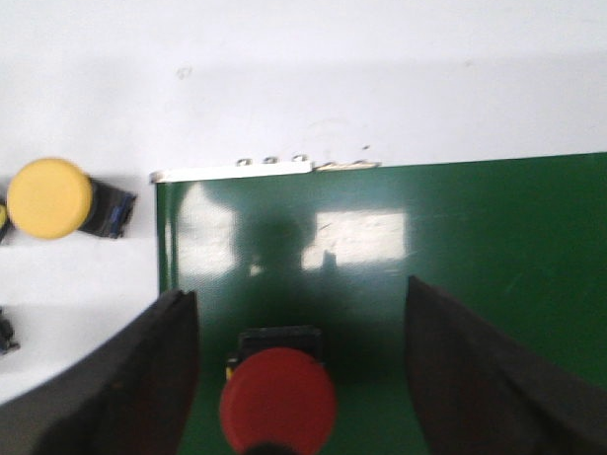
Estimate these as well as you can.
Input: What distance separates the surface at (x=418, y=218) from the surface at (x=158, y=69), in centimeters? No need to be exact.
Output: 19 centimeters
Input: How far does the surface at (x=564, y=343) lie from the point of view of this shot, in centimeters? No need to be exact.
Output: 24 centimeters
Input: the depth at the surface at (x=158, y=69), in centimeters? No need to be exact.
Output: 30 centimeters
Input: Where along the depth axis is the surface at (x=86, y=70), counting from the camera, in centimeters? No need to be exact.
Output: 30 centimeters
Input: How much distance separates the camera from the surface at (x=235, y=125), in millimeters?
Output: 305 millimeters
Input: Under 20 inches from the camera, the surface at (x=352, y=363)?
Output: yes
